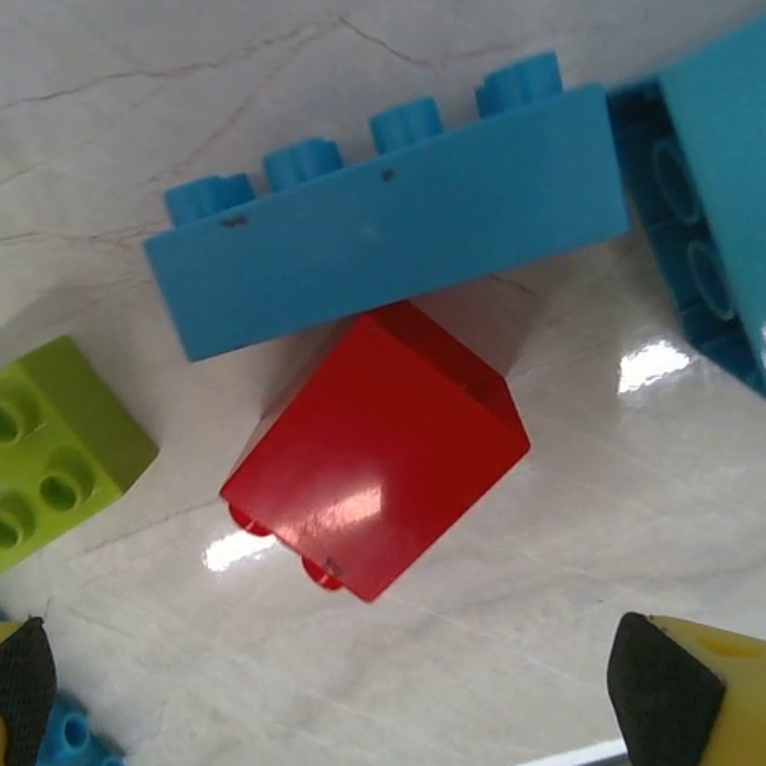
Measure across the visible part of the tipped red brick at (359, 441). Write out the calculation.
Physical size ≈ 3.2 cm
Endpoints: (298, 390), (457, 522)
Apparent size = sqrt((457 - 298)^2 + (522 - 390)^2) = 207 px
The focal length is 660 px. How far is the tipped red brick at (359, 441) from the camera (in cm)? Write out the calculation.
Depth = focal length * physical size / apparent size = 660 * 3.2 / 207 = 10.2 cm
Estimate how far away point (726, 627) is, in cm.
13.6
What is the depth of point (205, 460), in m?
0.14
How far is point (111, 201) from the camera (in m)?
0.12
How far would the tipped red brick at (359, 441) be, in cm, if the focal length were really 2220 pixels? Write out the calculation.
Depth = focal length * physical size / apparent size = 2220 * 3.2 / 207 = 34.3 cm
